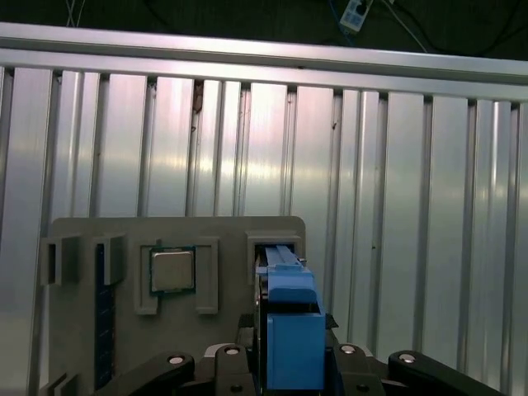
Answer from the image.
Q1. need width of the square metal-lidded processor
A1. 0.032 m

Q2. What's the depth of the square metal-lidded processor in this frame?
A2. 0.257 m

